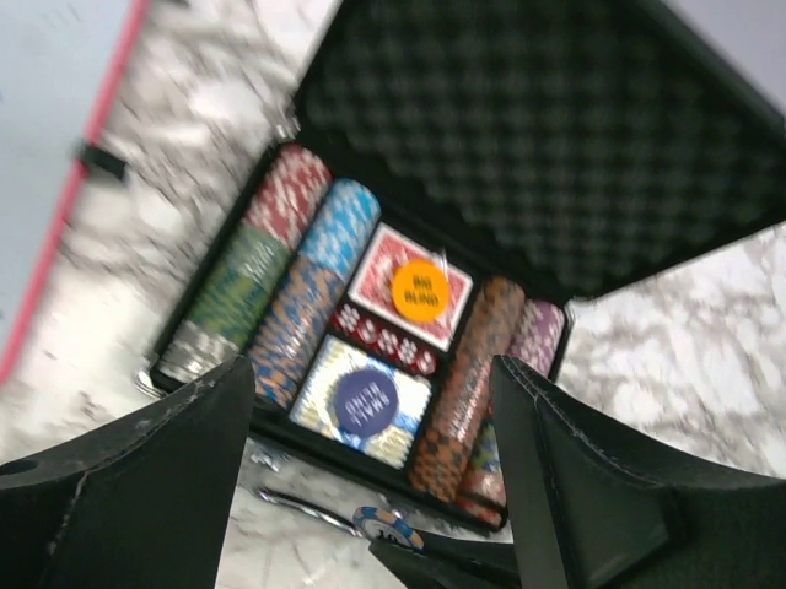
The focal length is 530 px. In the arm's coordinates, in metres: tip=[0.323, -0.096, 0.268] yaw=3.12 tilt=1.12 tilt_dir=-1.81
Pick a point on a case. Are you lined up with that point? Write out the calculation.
Case: pixel (563, 146)
Where the gripper would land if lowered vertically: (236, 393)
Error right in the picture ≈ 0.176 m
Error up in the picture ≈ 0.157 m
Picture right, in the arm's axes = (cos(yaw), sin(yaw)) = (cos(3.12), sin(3.12)) = (-1.000, 0.022)
Picture up, in the arm's axes = (-sin(yaw), cos(yaw)) = (-0.022, -1.000)
Move = error right · picture right + error up · picture up = 0.176 · (-1.000, 0.022) + 0.157 · (-0.022, -1.000) = (-0.179, -0.153) m
Goal = tip + move = (0.323, -0.096) + (-0.179, -0.153) = (0.144, -0.249) m
Distance to move = √((-0.179)² + (-0.153)²) = 0.235 m
Lined up (within 0.02 m)? 0.235 ≥ 0.02, so no
